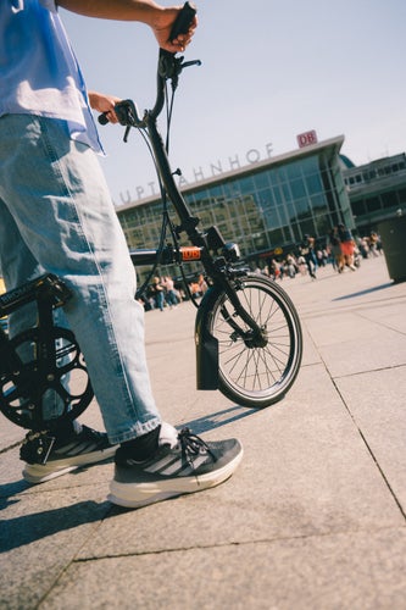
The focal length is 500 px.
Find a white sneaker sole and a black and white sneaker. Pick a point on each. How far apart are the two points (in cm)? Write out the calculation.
White sneaker sole: pixel (168, 487), depth ≈ 103.6 cm
Black and white sneaker: pixel (173, 469), depth ≈ 104.5 cm
Offset in the image plane ≈ 3.6 cm
Depth offset = 104.5 − 103.6 = 0.9 cm
Distance = √(offset in the image plane² + depth offset²) = √(3.6² + 0.9²) = 3.7 cm
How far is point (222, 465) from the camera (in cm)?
105.9
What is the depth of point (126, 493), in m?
1.01
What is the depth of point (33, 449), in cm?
116.8
